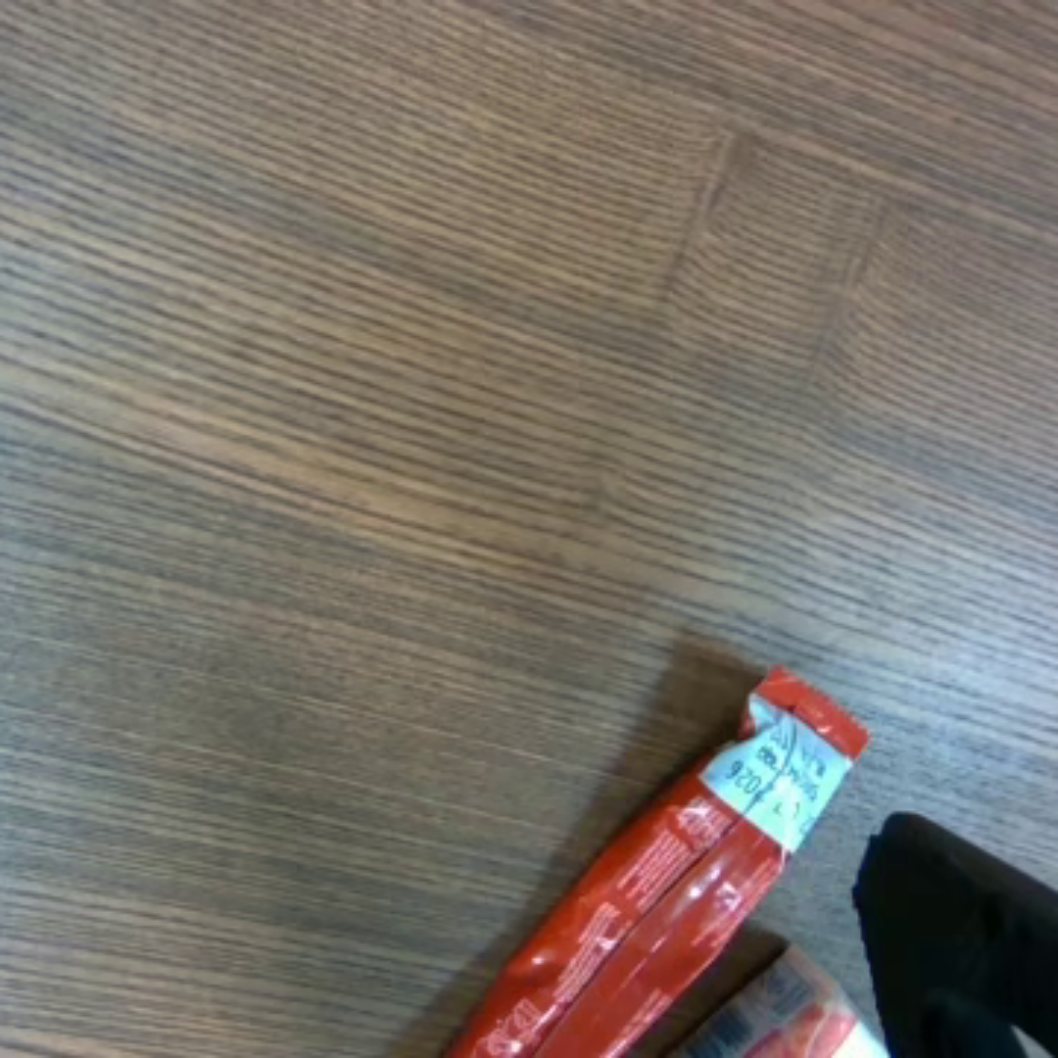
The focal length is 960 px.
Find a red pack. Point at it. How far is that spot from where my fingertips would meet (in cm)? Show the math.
Where the fingertips would meet: at (386, 869), depth ~ 9.5 cm
Red pack: at (630, 938), depth ~ 19.8 cm
Forward = object depth - fingertip depth = 19.8 - 9.5 = 10.3 cm
Right of the fingertips ~ 5.0 cm
Down from the fingertips ~ 5.1 cm
Distance = sqrt(forward**2 + right**2 + down**2) = sqrt(10.3**2 + 5.0**2 + 5.1**2) = 12.5 cm
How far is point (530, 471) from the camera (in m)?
0.194
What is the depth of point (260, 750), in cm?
19.3
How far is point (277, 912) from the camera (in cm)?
19.8
